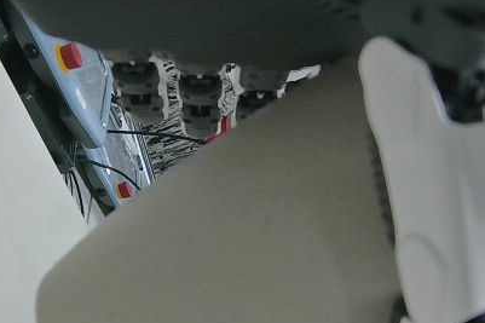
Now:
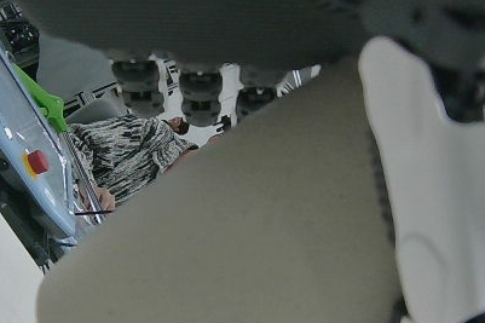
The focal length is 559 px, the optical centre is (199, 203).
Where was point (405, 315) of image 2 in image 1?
on the gripper
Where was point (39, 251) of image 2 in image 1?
[63, 156]
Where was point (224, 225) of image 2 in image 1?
moved
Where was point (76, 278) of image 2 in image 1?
moved
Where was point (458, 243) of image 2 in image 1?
moved
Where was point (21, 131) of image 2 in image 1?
hidden
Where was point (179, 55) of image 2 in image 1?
on the gripper
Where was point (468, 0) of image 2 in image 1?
on the gripper
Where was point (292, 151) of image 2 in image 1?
moved
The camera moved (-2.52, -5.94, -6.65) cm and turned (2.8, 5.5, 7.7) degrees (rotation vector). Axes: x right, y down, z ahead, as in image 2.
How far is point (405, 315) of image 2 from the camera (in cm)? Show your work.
Match in image 1: it moves with the camera, so can't triangulate
Depth by eye ≈ 9.6 cm
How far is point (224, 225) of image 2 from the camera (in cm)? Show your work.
Match in image 1: it moved, so can't triangulate
Depth by eye ≈ 11.1 cm
